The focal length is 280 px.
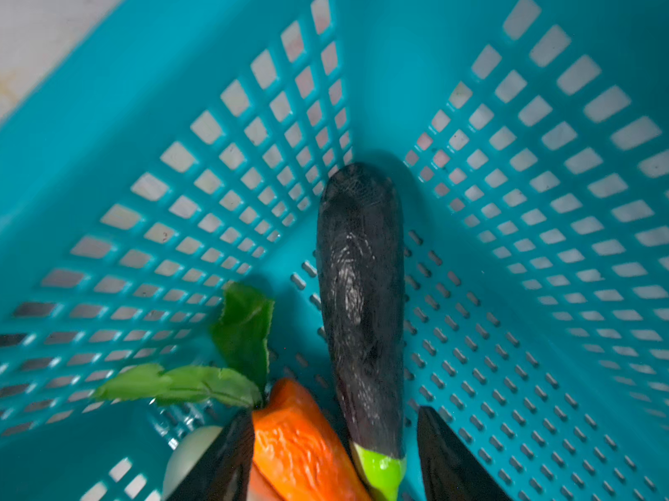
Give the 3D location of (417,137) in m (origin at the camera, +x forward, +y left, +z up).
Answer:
(0.132, -0.038, 0.048)

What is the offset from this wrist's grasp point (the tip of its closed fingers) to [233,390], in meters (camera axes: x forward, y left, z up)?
(0.034, 0.044, -0.006)

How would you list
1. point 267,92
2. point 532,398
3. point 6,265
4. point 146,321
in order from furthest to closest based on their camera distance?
point 532,398 > point 146,321 > point 267,92 > point 6,265

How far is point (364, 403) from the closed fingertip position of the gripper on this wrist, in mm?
40

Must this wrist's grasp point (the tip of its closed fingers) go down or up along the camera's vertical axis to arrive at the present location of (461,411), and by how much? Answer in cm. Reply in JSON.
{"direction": "down", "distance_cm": 3.0}

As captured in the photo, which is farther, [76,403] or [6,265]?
[76,403]

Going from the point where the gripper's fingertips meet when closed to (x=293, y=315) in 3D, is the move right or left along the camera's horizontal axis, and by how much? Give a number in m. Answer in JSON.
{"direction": "left", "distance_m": 0.021}

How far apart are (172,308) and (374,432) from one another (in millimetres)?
104

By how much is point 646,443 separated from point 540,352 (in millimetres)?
71

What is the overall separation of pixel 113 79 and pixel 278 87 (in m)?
0.040

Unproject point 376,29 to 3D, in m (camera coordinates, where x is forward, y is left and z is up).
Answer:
(0.095, -0.014, 0.067)

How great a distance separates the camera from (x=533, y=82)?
86 mm

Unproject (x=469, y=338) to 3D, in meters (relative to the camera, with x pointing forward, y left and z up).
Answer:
(0.161, -0.077, -0.048)

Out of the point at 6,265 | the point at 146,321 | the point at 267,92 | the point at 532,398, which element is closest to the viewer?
the point at 6,265

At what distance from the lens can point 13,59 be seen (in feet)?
0.547

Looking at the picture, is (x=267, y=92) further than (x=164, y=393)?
No

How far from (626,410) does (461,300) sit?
101 mm

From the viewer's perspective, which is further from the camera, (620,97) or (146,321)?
(146,321)

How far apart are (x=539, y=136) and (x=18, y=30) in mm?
275

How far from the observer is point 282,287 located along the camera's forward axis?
0.521 ft

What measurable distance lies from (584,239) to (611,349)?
0.065 meters

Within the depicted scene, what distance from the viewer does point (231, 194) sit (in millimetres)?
101

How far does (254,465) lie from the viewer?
12.4 cm

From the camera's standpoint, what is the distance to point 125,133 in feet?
0.200

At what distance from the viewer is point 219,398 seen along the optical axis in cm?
12.9

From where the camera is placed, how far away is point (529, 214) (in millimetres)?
117

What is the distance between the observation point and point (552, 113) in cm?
8.8
